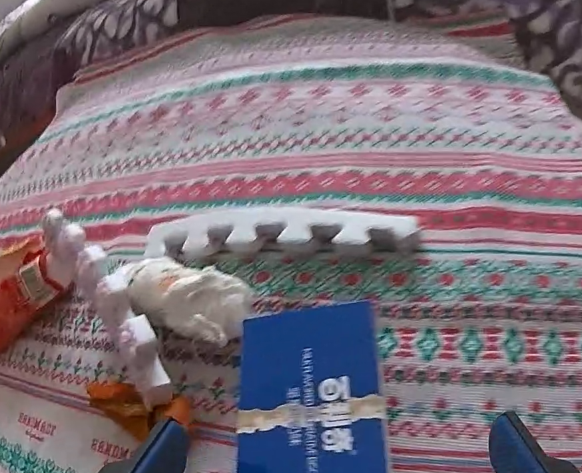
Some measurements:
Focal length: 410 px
**Question:** What's the distance from my viewpoint to the surface at [331, 447]? Use meters. Answer in a sentence.
**Answer:** Along the camera's viewing axis, the surface at [331, 447] is 0.125 meters out.

**Question:** From the camera's point of view, is the surface at [446, 204] or the surface at [424, 341] farther away? Answer in a sentence.
**Answer:** From the camera's viewpoint, the farther of the surface at [424, 341] and the surface at [446, 204] is the surface at [446, 204].

**Question:** Please compute the straight-line distance between the surface at [318, 27] and the surface at [283, 57]. Use meters. Answer in a sentence.
**Answer:** A string stretched from the surface at [318, 27] to the surface at [283, 57] would measure 0.078 meters.

